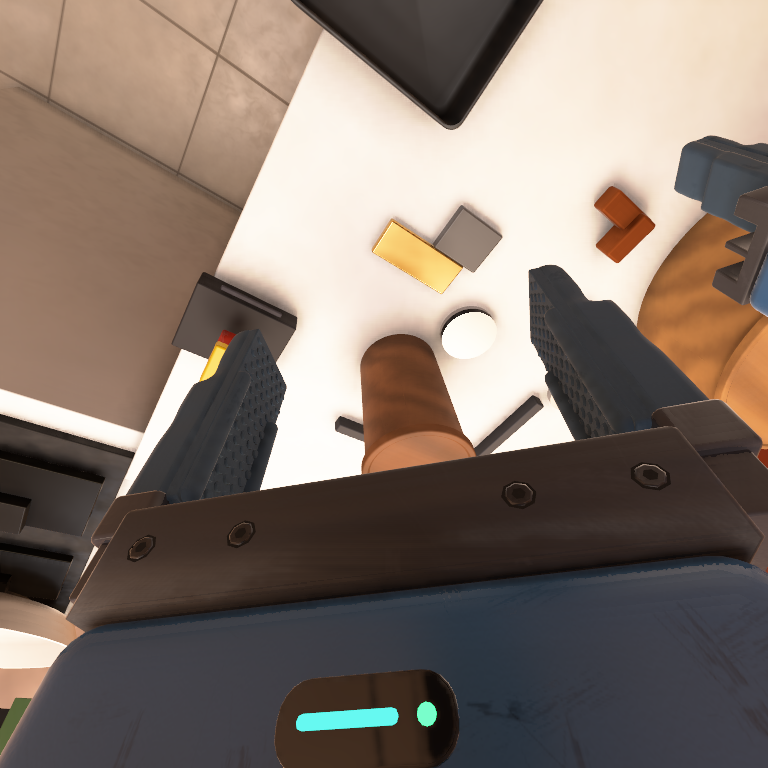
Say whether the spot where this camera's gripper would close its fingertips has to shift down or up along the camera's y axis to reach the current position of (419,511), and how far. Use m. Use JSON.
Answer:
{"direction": "down", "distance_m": 0.037}

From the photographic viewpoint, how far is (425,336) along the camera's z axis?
0.473 m

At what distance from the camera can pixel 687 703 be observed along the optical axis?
0.124 ft

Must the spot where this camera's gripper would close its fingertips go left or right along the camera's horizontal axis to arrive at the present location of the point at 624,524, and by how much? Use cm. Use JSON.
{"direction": "right", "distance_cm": 2.6}

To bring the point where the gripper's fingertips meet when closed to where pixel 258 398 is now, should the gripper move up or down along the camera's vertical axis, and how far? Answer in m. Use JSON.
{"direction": "down", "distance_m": 0.023}

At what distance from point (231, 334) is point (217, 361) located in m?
0.091

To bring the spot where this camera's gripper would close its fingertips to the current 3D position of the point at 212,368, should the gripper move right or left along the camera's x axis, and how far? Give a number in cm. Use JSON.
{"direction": "left", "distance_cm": 13.2}

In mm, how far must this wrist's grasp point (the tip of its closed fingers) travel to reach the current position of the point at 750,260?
171

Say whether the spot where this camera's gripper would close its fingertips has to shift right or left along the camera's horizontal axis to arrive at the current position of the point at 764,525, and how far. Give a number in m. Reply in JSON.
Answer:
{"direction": "right", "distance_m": 0.052}

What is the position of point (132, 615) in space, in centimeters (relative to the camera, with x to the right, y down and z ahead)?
(-3.6, 3.4, 6.0)

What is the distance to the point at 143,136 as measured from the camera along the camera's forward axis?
3.484 feet

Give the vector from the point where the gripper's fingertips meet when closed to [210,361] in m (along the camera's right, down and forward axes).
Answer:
(-0.133, 0.002, 0.156)

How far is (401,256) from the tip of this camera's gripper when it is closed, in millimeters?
271

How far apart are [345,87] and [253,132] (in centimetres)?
92.4

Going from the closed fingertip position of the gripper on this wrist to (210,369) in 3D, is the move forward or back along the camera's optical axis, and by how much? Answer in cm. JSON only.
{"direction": "forward", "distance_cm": 15.8}

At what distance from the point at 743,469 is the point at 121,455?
0.628 meters

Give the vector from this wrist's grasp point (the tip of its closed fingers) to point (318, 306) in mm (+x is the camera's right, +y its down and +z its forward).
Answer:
(-73, -63, 284)

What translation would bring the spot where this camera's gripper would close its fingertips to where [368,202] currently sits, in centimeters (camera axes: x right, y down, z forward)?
(-1.8, -14.5, 22.3)

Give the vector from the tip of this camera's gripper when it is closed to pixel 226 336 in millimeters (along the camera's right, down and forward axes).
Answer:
(-146, -24, 221)

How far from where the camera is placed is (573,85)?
33.4 cm
